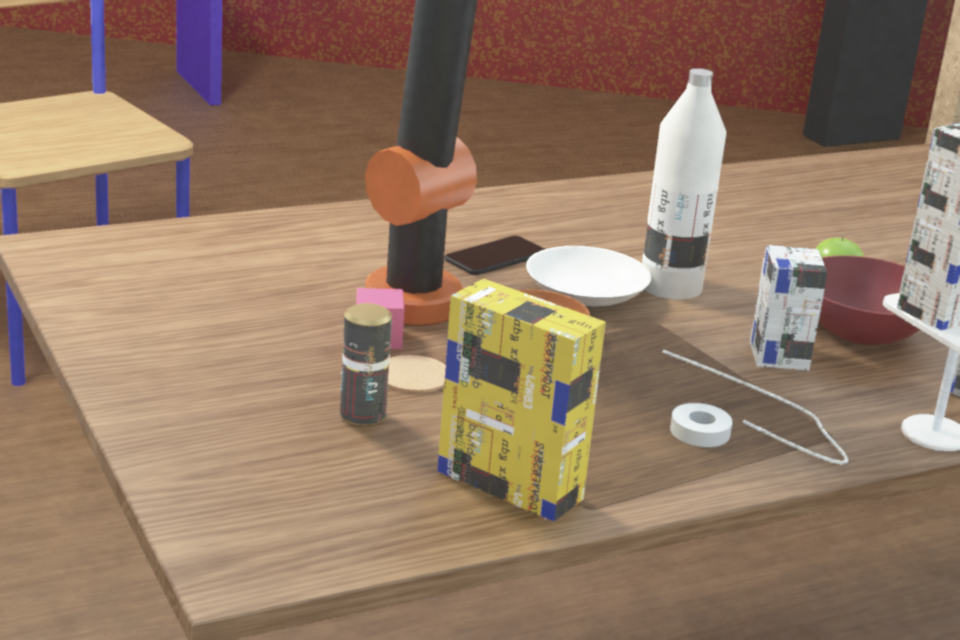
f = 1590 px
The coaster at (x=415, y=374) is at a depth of 1.92 meters.
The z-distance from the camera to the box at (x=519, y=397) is 1.63 meters.
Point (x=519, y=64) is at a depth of 5.43 meters.
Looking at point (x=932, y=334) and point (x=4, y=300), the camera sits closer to point (x=932, y=334).
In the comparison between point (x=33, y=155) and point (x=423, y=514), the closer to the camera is point (x=423, y=514).
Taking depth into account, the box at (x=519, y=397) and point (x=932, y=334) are 0.50 meters apart.
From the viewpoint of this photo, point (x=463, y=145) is 2.04 meters away.
